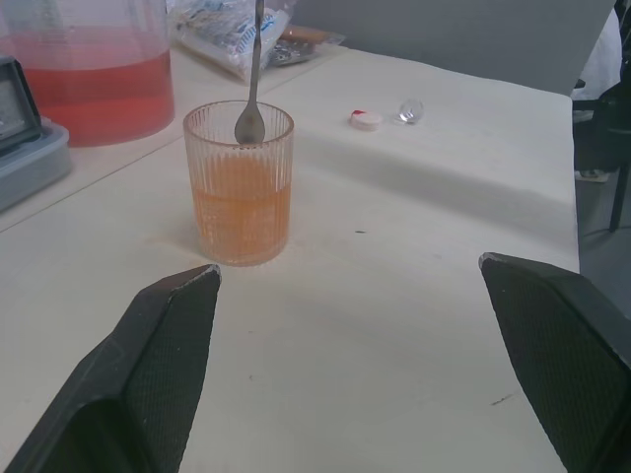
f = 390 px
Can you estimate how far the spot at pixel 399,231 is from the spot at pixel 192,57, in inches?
Approx. 18.8 inches
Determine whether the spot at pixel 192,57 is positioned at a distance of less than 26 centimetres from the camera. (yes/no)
No
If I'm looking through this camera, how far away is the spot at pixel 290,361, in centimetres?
Approx. 21.5 centimetres
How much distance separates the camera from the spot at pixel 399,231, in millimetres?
Approx. 315 millimetres
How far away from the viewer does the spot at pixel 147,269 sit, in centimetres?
Approx. 26.3 centimetres
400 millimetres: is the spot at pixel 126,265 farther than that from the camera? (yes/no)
No
